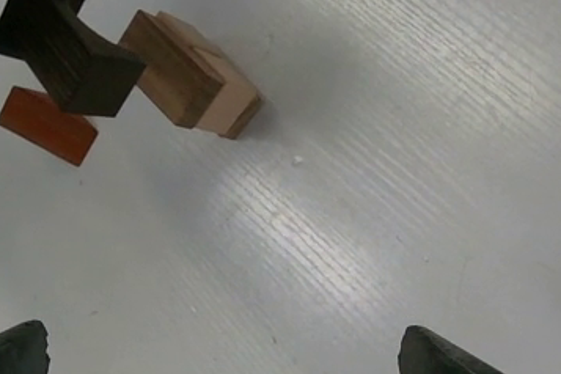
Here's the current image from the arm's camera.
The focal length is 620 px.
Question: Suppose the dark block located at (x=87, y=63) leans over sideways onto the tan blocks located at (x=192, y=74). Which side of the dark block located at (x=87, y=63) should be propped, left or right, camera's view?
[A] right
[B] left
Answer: [A]

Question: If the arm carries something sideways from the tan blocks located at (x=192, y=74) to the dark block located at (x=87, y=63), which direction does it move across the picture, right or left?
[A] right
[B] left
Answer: [B]

